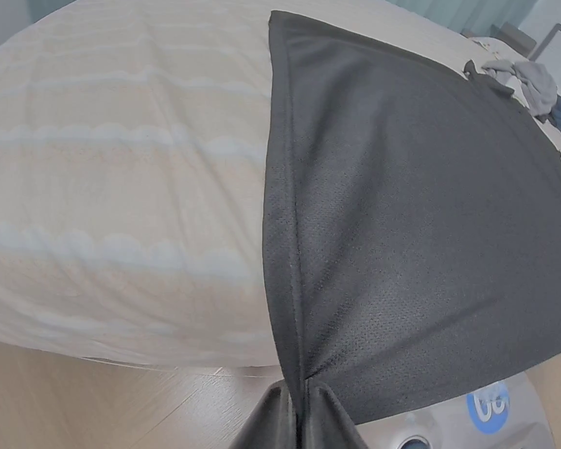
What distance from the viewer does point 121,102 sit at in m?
0.164

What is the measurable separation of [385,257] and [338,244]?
0.031 m

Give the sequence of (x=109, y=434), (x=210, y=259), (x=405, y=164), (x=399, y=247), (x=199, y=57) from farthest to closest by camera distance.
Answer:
1. (x=109, y=434)
2. (x=199, y=57)
3. (x=405, y=164)
4. (x=399, y=247)
5. (x=210, y=259)

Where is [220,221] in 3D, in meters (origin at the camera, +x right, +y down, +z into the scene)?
(-0.031, -0.002, 0.128)

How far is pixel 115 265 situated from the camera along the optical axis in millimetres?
119

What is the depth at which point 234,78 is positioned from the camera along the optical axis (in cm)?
20.5

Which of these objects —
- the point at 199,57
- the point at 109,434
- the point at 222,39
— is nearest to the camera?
the point at 199,57

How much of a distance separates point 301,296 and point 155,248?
7.6cm

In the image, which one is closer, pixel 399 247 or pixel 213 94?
pixel 399 247

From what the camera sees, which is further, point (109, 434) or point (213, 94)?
point (109, 434)

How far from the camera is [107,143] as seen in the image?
0.141 m

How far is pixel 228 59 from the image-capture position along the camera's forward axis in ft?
0.740

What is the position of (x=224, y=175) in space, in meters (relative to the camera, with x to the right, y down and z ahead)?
(-0.032, -0.028, 0.141)

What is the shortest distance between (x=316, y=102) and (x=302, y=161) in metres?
0.067

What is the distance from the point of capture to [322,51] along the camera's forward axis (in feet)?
0.810

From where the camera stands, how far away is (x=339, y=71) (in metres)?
0.223

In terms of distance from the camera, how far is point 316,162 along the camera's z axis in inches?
6.35

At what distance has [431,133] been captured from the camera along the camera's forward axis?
0.673 feet

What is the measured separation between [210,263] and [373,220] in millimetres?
100

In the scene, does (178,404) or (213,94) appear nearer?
(213,94)

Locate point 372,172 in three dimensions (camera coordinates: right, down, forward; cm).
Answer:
(6.3, -3.7, 16.7)

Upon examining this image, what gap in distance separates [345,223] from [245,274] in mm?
65

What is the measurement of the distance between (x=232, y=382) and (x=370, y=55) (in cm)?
55.8
